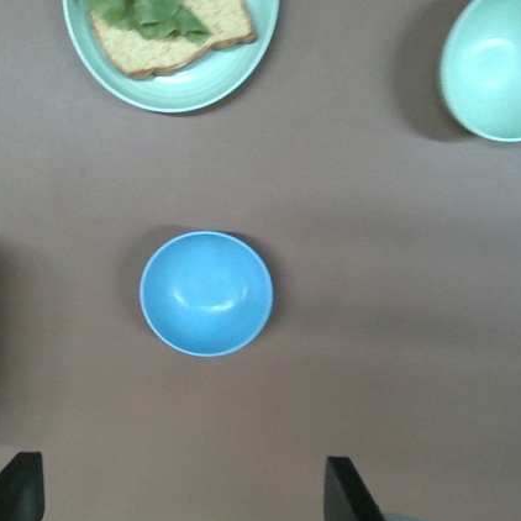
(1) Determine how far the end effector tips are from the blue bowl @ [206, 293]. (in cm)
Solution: 38.3
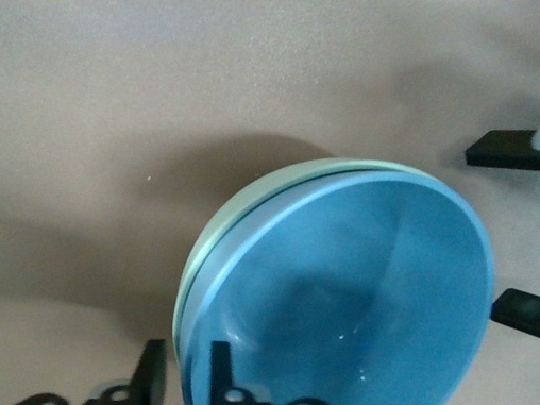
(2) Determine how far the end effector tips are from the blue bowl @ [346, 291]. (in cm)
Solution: 9.3
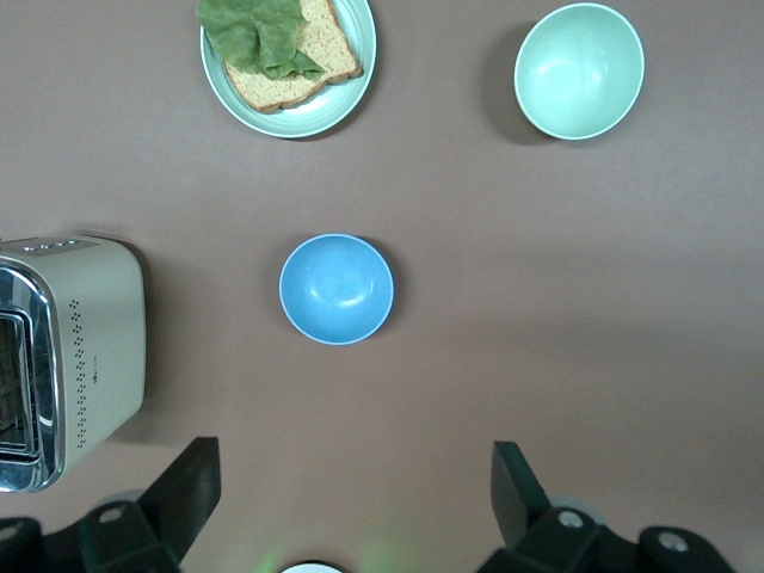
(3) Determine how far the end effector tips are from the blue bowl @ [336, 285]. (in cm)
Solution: 43.8
